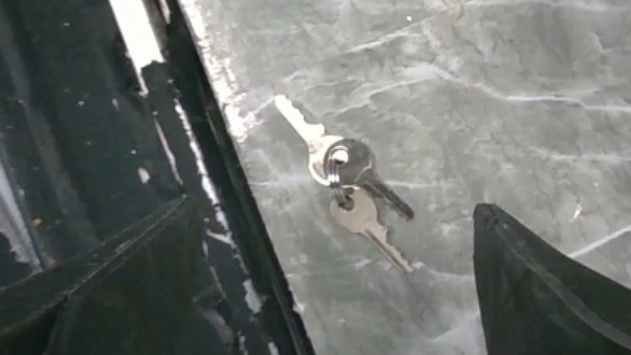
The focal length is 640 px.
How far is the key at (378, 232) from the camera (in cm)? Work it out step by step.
Physical size ≈ 2.8 cm
Edges: (347, 201), (412, 265)
Size in pixels = √((412 - 347)² + (265 - 201)²) = 91 px
Depth = focal length · physical size / size in pixels = 640 · 2.8 / 91 = 19.7 cm
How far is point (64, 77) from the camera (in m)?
0.202
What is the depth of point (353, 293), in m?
0.196
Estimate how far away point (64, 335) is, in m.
0.081
